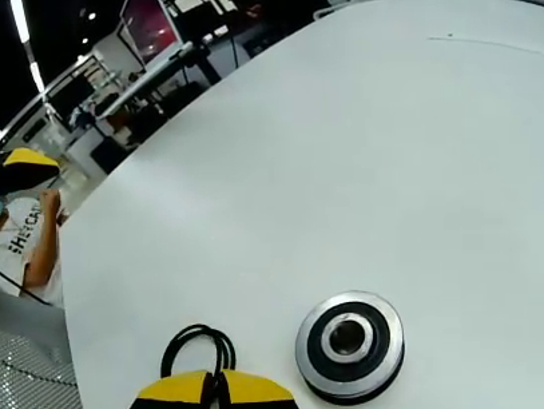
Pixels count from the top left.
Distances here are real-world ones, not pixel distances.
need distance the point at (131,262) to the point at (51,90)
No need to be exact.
198 inches

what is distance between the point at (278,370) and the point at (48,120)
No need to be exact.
196 inches

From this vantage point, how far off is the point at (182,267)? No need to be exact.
7 inches

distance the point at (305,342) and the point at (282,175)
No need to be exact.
6 inches

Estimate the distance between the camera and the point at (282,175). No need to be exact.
9 inches

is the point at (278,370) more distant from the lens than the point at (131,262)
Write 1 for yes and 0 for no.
0

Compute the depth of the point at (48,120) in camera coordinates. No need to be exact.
131 inches

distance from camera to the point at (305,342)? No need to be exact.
4 inches

